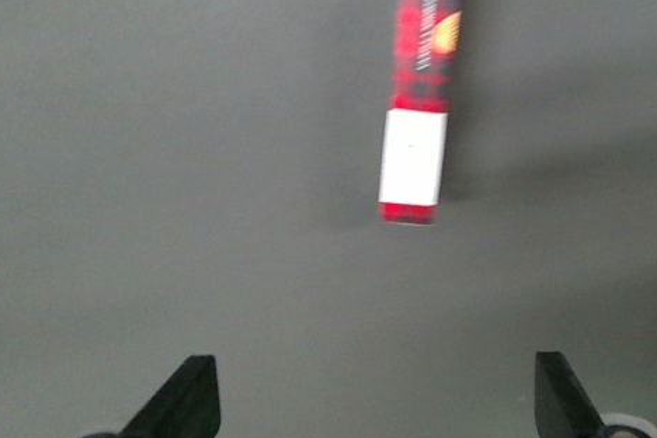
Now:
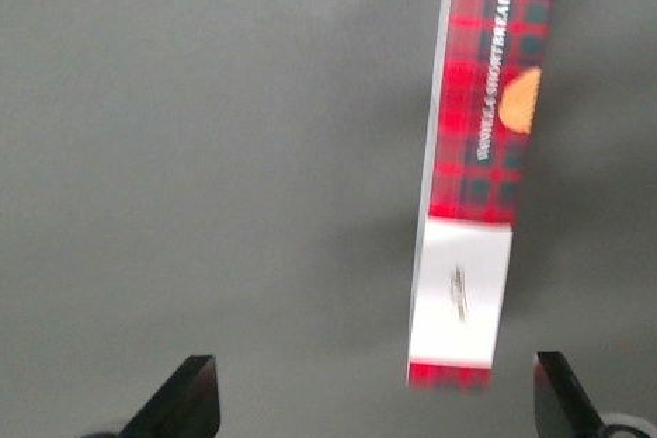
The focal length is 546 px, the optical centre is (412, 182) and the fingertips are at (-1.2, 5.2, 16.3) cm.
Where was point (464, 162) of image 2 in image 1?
[411, 71]
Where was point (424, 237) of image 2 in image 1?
[388, 124]
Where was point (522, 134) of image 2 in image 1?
[450, 53]
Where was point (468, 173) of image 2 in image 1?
[414, 78]
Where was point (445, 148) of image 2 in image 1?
[400, 62]
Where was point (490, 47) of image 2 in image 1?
[427, 0]
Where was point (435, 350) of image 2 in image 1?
[399, 198]
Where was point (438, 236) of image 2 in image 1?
[396, 118]
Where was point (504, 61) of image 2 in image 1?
[437, 9]
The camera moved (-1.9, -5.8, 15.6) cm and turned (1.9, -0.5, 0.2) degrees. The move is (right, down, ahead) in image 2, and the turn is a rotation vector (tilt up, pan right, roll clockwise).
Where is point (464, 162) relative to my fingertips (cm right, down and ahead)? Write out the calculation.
Same point in image 1: (411, 71)
Lens distortion: small
Without the rotation = (411, 71) rotated by (-1.9, 0.5, -0.2) degrees = (415, 90)
Disparity in y = 90 - 162 = -72 px
Pixels from centre = 90 - 182 = -92 px
Depth = (focal length * move down - pixels from centre * move ahead) / disparity = (546 * (-5.8) - (-92) * 15.6) / (-72) = (-3166.8 - (-1435.2)) / (-72) = -1731.6 / (-72) = 24.0 cm
Right of the camera = (x - centre x) * depth / focal length = (464 - 412) * 24.0 / 546 = 2.3 cm
Down from the camera = (y - centre y) * depth / focal length = (162 - 182) * 24.0 / 546 = -0.9 cm
From the fingertips = (right, down, depth) - fingertips = (2.3, -0.9, 24.0) - (-1.2, 5.2, 16.3) = (3.5, -6.1, 7.7) cm
Between the fingers? no
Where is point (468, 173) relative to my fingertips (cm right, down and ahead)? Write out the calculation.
Same point in image 1: (414, 78)
Lens distortion: small
Without the rotation = (414, 78) rotated by (-1.9, 0.5, -0.2) degrees = (418, 97)
Disparity in y = 97 - 173 = -76 px
Pixels from centre = 97 - 182 = -85 px
Depth = (focal length * move down - pixels from centre * move ahead) / disparity = (546 * (-5.8) - (-85) * 15.6) / (-76) = (-3166.8 - (-1326)) / (-76) = -1840.8 / (-76) = 24.2 cm
Right of the camera = (x - centre x) * depth / focal length = (468 - 412) * 24.2 / 546 = 2.5 cm
Down from the camera = (y - centre y) * depth / focal length = (173 - 182) * 24.2 / 546 = -0.4 cm
From the fingertips = (right, down, depth) - fingertips = (2.5, -0.4, 24.2) - (-1.2, 5.2, 16.3) = (3.7, -5.6, 7.9) cm
Between the fingers? no
